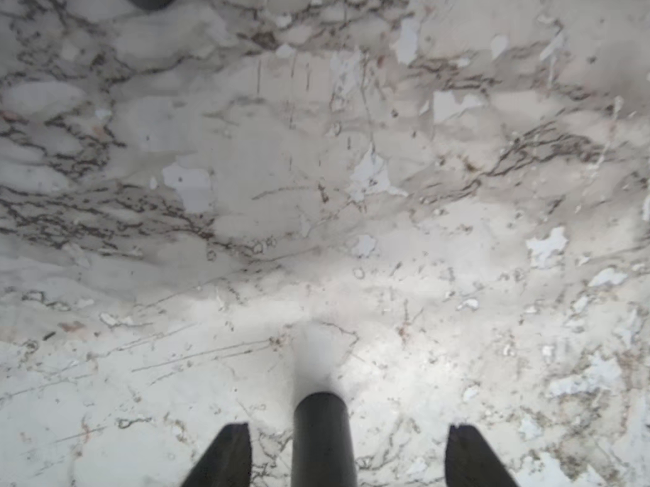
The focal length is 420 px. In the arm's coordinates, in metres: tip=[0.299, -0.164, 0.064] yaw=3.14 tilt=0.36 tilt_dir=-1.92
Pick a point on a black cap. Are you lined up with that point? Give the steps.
Black cap: pixel (325, 471)
Where the gripper would land: (325, 335)
Error right in the picture ≈ -0.002 m
Error up in the picture ≈ -0.023 m
Picture right, in the arm's axes = (cos(yaw), sin(yaw)) = (cos(3.14), sin(3.14)) = (-1.000, 0.002)
Picture up, in the arm's axes = (-sin(yaw), cos(yaw)) = (-0.002, -1.000)
Move = error right × picture right + error up × picture up = -0.002 × (-1.000, 0.002) + (-0.023) × (-0.002, -1.000) = (0.002, 0.023) m
New position = tip + move = (0.299, -0.164) + (0.002, 0.023) = (0.301, -0.141) m
Length of the move = √(0.002² + 0.023²) = 0.023 m
Lined up (within 0.02 m)? 0.023 ≥ 0.02, so no
